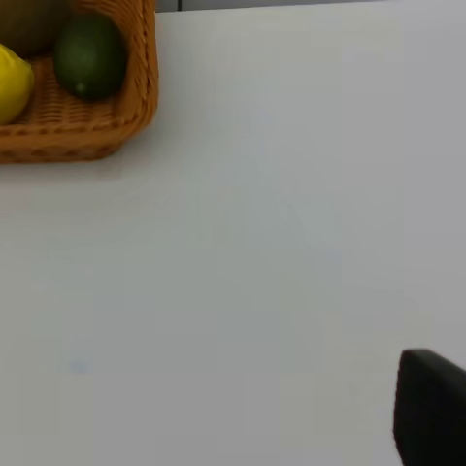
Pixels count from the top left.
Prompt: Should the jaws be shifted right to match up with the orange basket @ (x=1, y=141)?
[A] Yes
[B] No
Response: [B]

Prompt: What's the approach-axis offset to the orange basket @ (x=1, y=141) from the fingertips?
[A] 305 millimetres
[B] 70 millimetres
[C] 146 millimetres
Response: [A]

